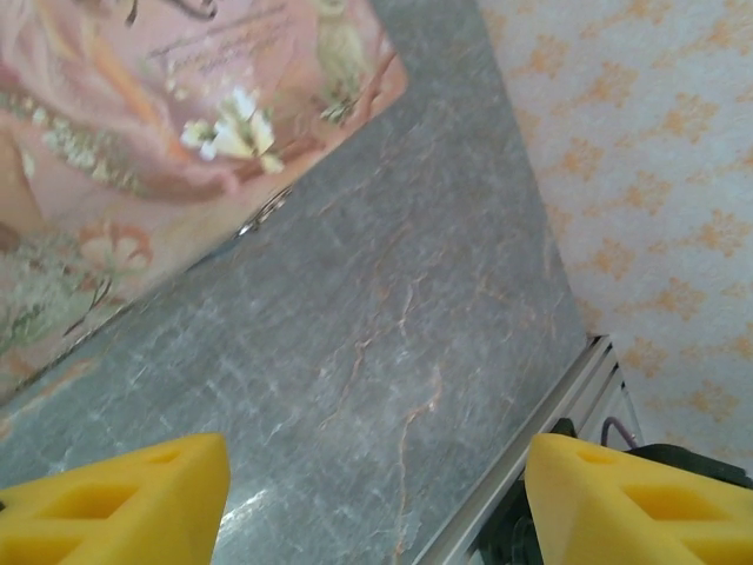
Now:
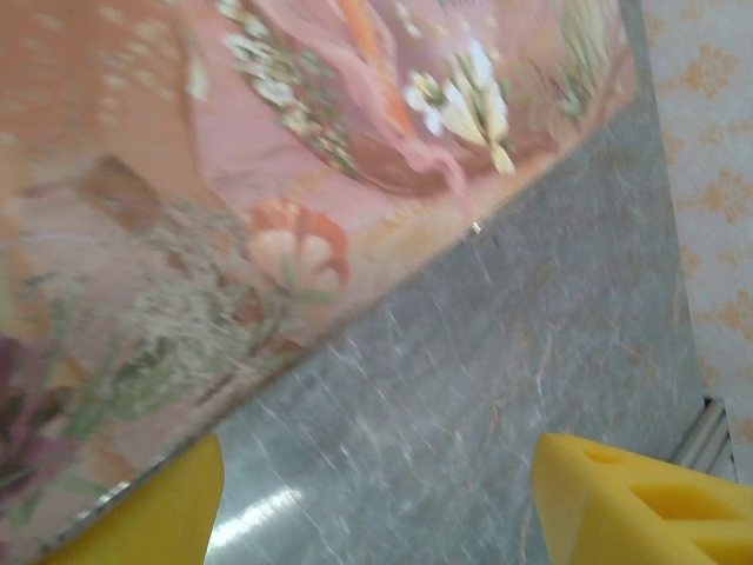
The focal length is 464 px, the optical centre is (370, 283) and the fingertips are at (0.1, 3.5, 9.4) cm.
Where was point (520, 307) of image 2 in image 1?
[375, 265]
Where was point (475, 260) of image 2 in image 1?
[324, 229]
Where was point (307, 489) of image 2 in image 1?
[181, 415]
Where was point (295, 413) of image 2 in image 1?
[161, 357]
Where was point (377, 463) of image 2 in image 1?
[244, 394]
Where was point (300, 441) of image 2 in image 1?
[169, 379]
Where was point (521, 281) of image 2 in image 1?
[373, 244]
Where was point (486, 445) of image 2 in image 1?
[353, 378]
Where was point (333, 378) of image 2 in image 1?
[194, 328]
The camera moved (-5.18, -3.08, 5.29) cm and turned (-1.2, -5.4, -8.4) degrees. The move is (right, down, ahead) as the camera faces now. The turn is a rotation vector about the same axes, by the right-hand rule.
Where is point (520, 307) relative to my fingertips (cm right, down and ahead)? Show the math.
Same point in image 1: (375, 265)
Lens distortion: small
Corrected for the turn = (375, 265) rotated by (1.2, 5.4, 8.4) degrees = (422, 259)
Parallax in x = 422 − 520 = -98 px
Pixels from centre = 422 − 370 = 52 px
Depth = (focal length × move right − pixels from centre × move ahead) / parallax = (464 × (-5.18) − 52 × 5.29) / (-98) = (-2403.52 − 275.08) / (-98) = -2678.6 / (-98) = 27.3 cm
Right of the camera = (x − centre x) × depth / focal length = (520 − 370) × 27.3 / 464 = 8.8 cm
Down from the camera = (y − centre y) × depth / focal length = (307 − 283) × 27.3 / 464 = 1.4 cm
From the fingertips = (right, down, depth) − fingertips = (8.8, 1.4, 27.3) − (0.1, 3.5, 9.4) = (8.7, -2.1, 17.9) cm
Between the fingers? no
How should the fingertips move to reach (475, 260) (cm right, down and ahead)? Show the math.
Same point in image 1: (324, 229)
Lens distortion: small
Corrected for the turn = (324, 229) rotated by (1.2, 5.4, 8.4) degrees = (377, 216)
Parallax in x = 377 − 475 = -98 px
Pixels from centre = 377 − 370 = 7 px
Depth = (focal length × move right − pixels from centre × move ahead) / parallax = (464 × (-5.18) − 7 × 5.29) / (-98) = (-2403.52 − 37.03) / (-98) = -2440.55 / (-98) = 24.9 cm
Right of the camera = (x − centre x) × depth / focal length = (475 − 370) × 24.9 / 464 = 5.6 cm
Down from the camera = (y − centre y) × depth / focal length = (260 − 283) × 24.9 / 464 = -1.2 cm
From the fingertips = (right, down, depth) − fingertips = (5.6, -1.2, 24.9) − (0.1, 3.5, 9.4) = (5.5, -4.7, 15.5) cm
Between the fingers? no
